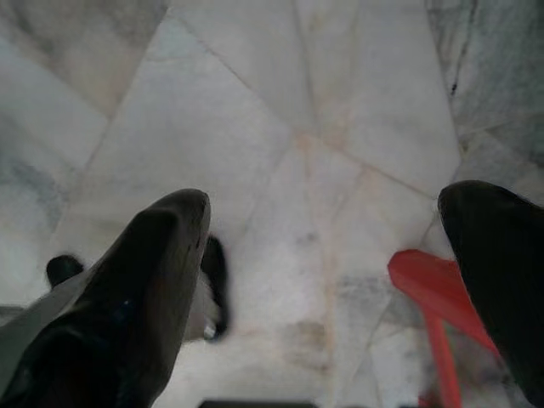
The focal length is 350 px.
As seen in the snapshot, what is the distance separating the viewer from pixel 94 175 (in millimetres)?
654

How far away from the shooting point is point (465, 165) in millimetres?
676

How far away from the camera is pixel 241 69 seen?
2.157ft

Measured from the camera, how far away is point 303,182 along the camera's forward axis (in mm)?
668

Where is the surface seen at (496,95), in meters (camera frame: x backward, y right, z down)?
(-0.677, 0.443, -0.204)

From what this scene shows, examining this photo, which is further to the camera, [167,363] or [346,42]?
[346,42]

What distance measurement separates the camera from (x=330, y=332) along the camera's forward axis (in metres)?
0.68

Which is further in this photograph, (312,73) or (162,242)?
(312,73)

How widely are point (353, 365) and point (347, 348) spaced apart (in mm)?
37

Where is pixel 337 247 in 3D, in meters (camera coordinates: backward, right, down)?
(-0.673, 0.127, 0.096)

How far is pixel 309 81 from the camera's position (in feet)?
2.18

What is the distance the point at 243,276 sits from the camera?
0.67m

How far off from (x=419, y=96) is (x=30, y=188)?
77.4cm

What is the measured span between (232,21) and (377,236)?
501 millimetres

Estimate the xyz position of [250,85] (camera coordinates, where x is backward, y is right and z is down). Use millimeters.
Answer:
(-659, -44, -218)

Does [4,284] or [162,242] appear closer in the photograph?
[162,242]

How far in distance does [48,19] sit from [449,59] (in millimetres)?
772

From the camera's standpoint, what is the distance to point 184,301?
79mm

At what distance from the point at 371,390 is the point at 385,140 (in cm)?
50.0

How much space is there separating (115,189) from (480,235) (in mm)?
675

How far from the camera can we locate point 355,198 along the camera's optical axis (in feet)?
2.20
